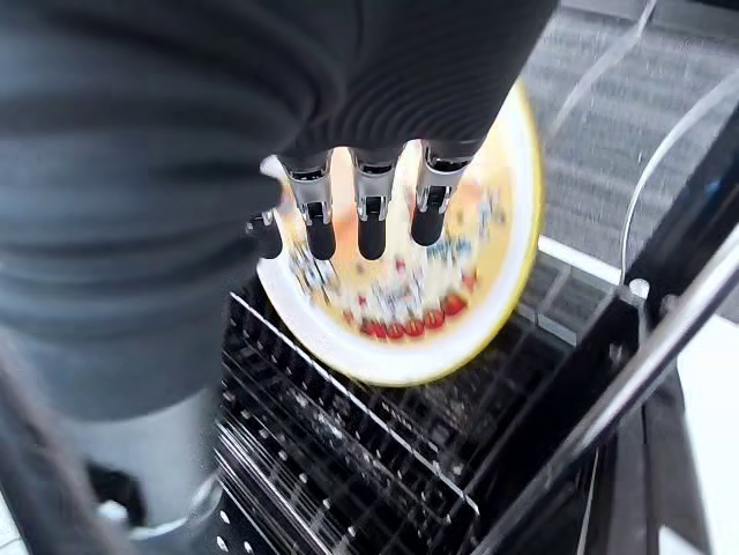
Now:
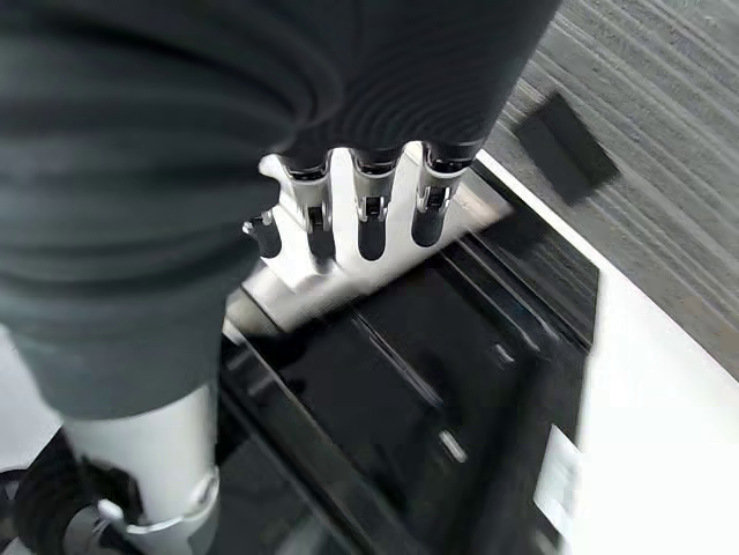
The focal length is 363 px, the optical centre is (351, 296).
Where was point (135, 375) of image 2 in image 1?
on the gripper
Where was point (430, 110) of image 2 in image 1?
on the gripper
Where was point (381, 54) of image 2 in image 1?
on the gripper
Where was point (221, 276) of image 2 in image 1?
on the gripper
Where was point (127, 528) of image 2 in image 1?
on the gripper
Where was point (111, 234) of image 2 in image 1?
on the gripper
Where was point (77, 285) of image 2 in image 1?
on the gripper
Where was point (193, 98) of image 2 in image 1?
on the gripper
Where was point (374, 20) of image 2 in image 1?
on the gripper
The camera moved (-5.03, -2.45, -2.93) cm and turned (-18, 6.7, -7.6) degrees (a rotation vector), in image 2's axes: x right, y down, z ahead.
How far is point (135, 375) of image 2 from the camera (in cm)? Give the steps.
In image 1: it moves with the camera, so can't triangulate
Depth by eye ≈ 6.1 cm
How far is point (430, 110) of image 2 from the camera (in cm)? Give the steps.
In image 1: it moves with the camera, so can't triangulate
Depth by eye ≈ 7.0 cm
